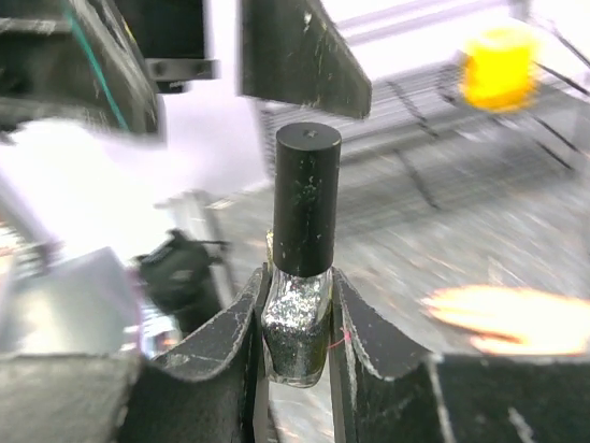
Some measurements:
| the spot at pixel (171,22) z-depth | 7.0 in. |
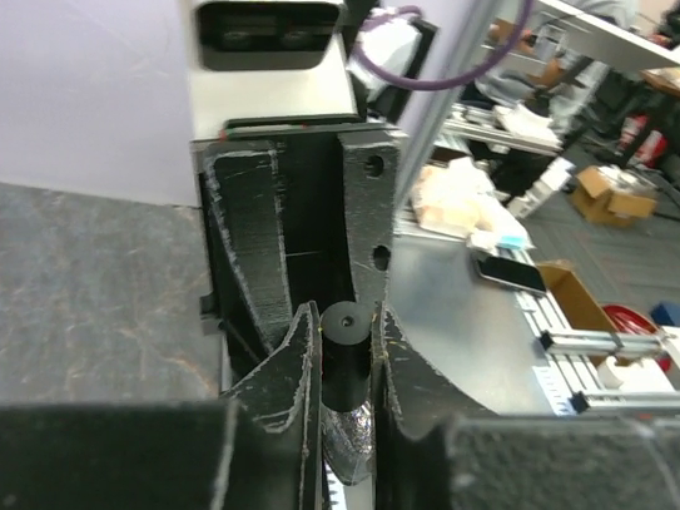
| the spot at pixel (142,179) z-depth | 30.5 in. |
